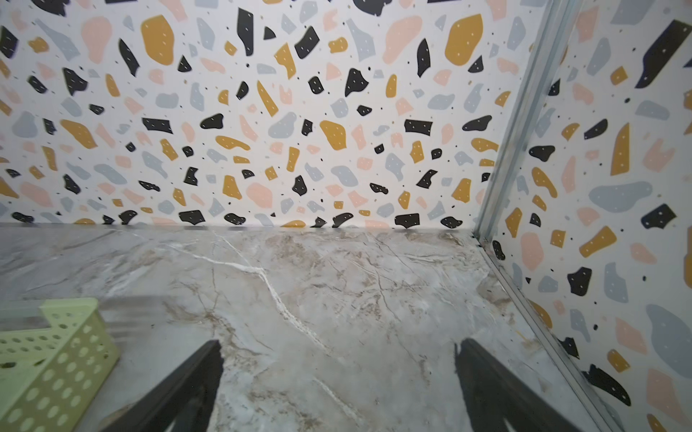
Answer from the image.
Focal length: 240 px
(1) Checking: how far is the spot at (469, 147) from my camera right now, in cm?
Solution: 47.1 centimetres.
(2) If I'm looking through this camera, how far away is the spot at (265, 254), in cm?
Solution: 46.2 centimetres.
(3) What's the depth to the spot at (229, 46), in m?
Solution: 0.401 metres.
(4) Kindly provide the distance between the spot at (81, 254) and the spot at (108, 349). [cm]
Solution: 29.1 centimetres.
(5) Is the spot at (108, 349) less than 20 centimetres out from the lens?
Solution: No.
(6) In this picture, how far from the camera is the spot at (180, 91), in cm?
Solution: 43.5 centimetres.
